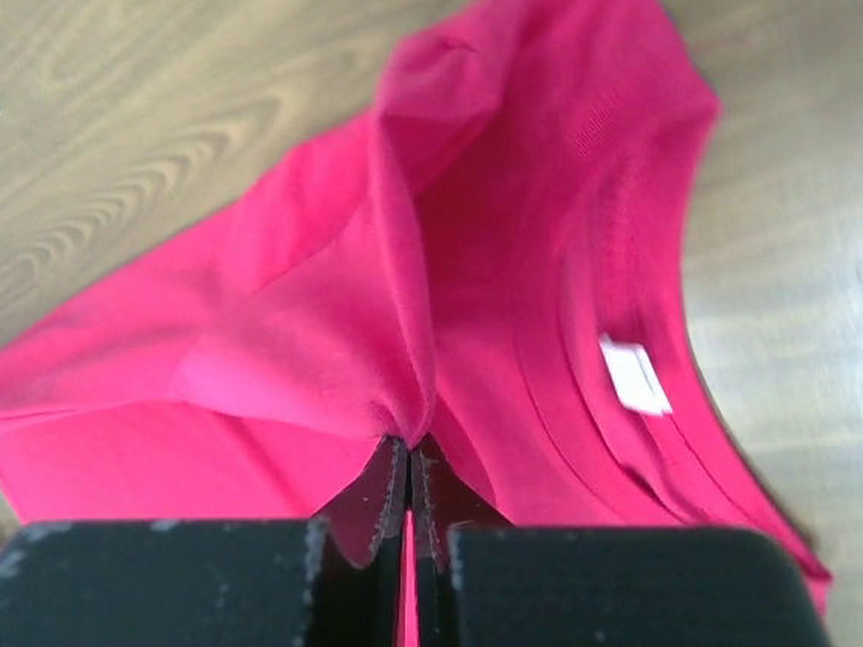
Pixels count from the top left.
In reality, the white label is 1.7 centimeters wide.
At full length, the white label measures close to 3.2 centimeters.
The distance from the camera to the white label is 23.1 centimeters.
